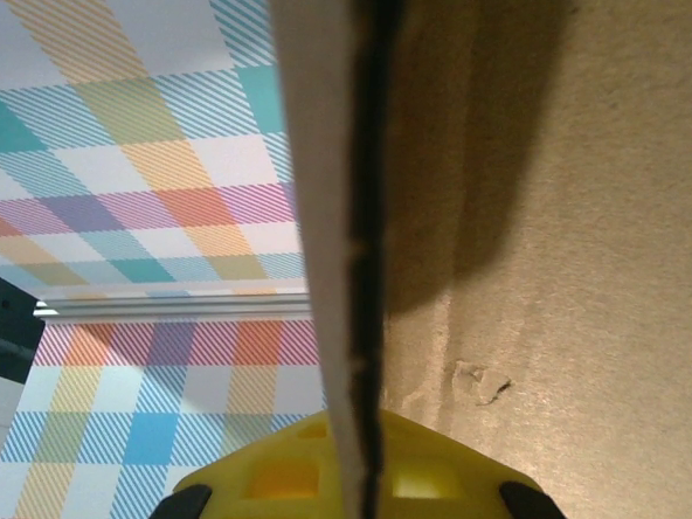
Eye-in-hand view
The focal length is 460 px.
What is the distance between the camera and point (143, 14)? A rough figure will do.
Its depth is about 39 cm.
What is the distance between the camera and point (196, 158)? A rough figure will do.
Its depth is about 55 cm.
What is the distance between the camera and point (120, 403)? A rough figure will do.
Its depth is about 85 cm.
